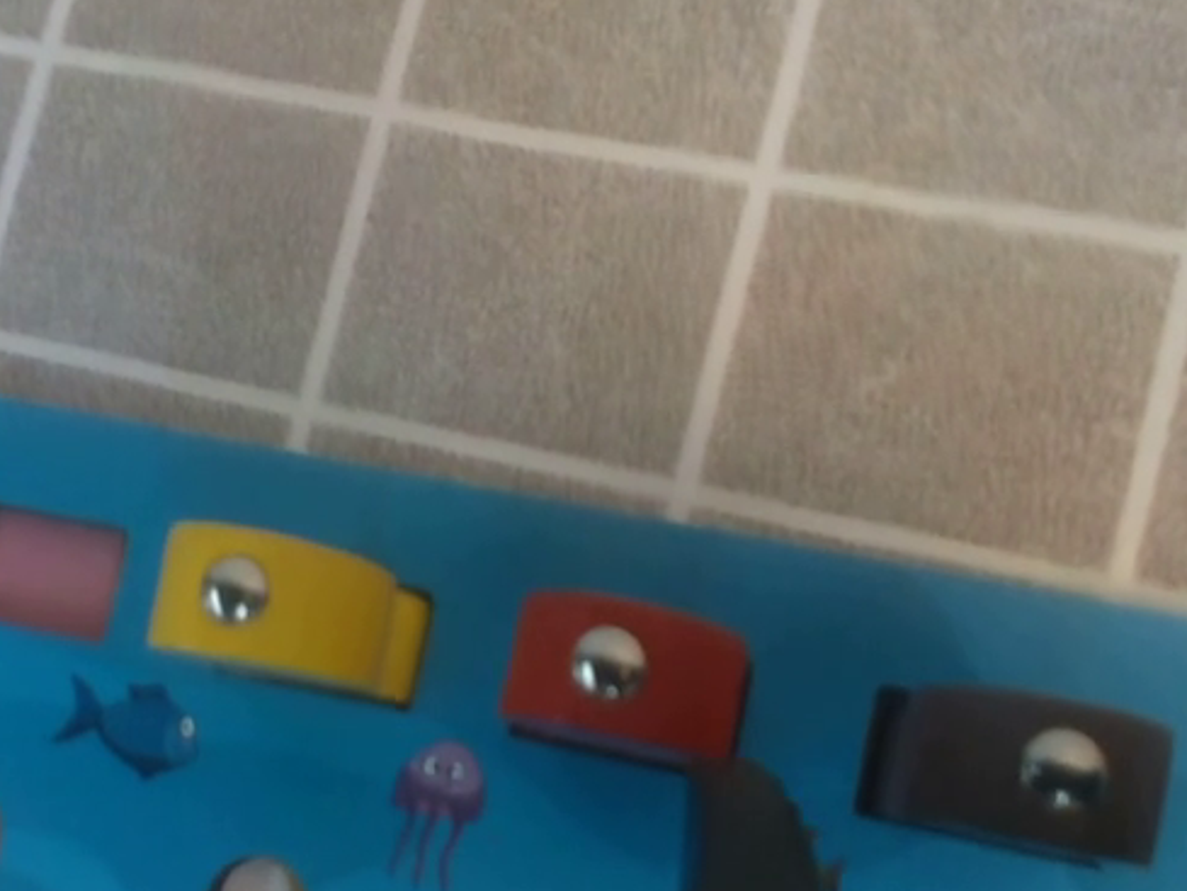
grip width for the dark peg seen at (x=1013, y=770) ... 1.4 cm
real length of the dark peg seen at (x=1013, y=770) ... 3.0 cm
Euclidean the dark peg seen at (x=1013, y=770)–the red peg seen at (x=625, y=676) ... 3.7 cm
